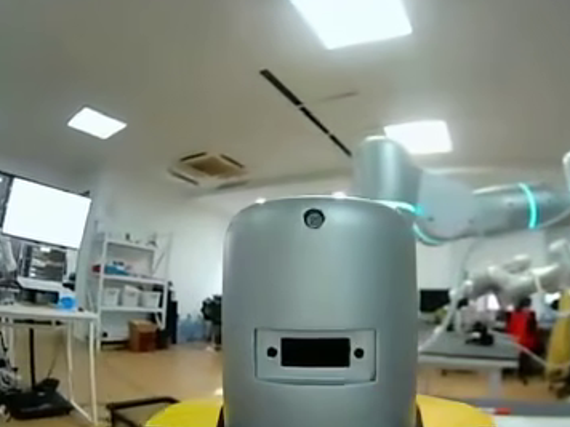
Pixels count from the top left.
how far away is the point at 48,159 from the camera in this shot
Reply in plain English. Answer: Estimated at 14.1 ft.
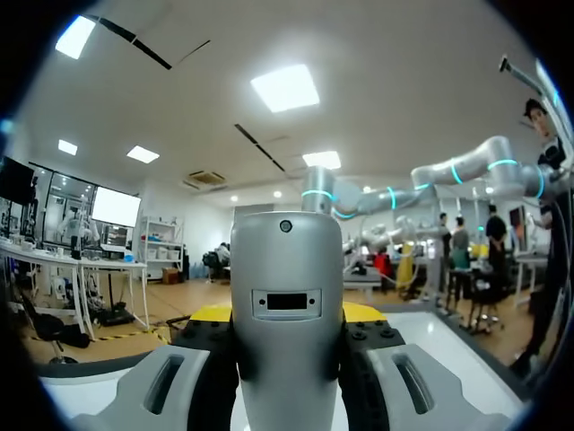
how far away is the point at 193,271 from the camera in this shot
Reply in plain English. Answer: Estimated at 15.3 ft.
